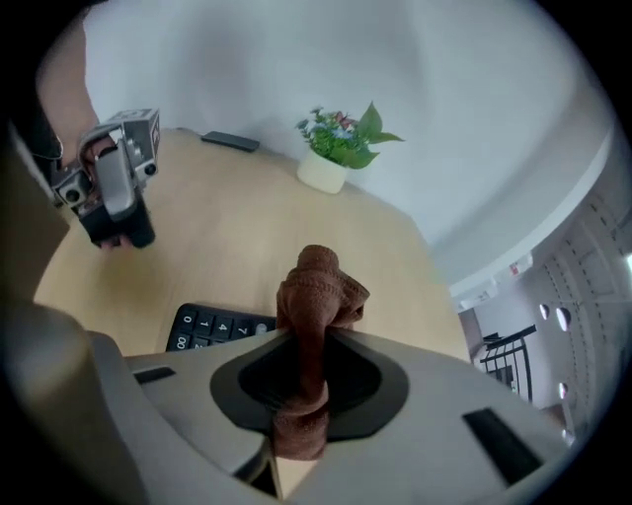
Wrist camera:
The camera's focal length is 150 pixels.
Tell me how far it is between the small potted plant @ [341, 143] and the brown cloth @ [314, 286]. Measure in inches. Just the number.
12.0
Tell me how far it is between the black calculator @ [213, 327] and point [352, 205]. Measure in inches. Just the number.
15.1
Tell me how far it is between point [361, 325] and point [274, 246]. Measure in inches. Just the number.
6.8
